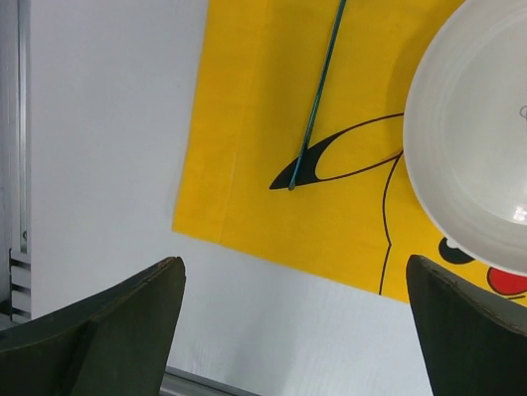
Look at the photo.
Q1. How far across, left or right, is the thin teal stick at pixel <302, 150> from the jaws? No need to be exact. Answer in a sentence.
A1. It comes to 6 mm right.

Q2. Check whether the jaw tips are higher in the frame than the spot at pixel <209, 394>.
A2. Yes.

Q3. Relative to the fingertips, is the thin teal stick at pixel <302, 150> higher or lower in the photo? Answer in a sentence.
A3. The thin teal stick at pixel <302, 150> is higher in the photo.

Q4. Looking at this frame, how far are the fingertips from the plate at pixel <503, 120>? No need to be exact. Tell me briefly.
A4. Close to 196 mm.

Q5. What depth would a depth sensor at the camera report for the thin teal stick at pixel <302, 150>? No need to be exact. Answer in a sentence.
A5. I'd say 291 mm.

